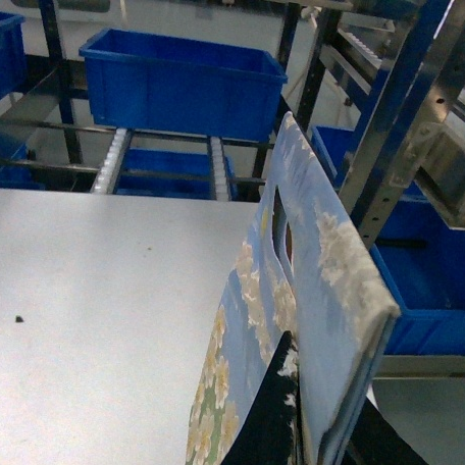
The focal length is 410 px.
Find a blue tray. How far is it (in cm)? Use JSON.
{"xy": [150, 82], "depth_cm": 92.7}
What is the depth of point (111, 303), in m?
0.51
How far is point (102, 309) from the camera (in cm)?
50.2
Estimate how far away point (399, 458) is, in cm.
6.2
